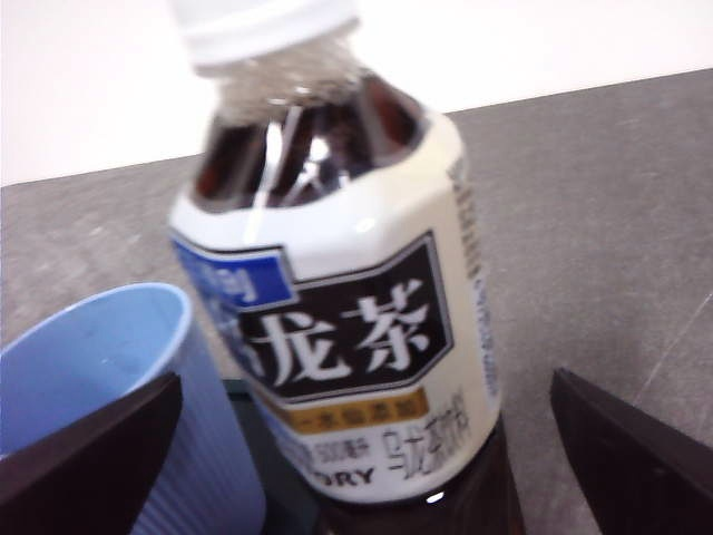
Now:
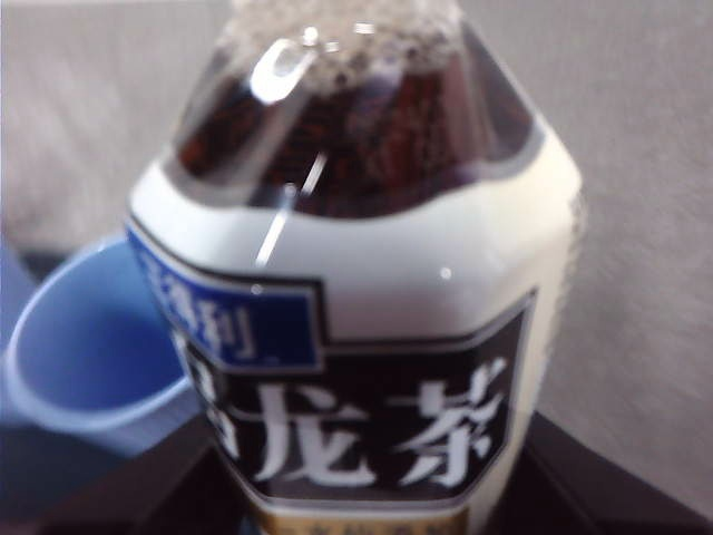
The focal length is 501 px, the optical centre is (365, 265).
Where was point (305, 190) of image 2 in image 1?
moved
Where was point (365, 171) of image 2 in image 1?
moved
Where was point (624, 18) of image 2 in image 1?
[588, 118]
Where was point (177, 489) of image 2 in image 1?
on the gripper
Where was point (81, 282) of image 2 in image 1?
[35, 355]
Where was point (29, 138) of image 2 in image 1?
[49, 291]
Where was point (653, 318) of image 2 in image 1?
[670, 360]
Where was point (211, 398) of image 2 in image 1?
on the gripper
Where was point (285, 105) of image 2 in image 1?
moved
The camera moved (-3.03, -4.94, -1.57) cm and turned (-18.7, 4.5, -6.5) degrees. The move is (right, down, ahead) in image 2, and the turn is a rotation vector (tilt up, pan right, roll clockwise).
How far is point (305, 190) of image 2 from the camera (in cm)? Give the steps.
Same point in image 1: it moved, so can't triangulate
Depth ≈ 6.1 cm
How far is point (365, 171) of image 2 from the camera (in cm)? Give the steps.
Same point in image 1: it moved, so can't triangulate
Depth ≈ 6.4 cm
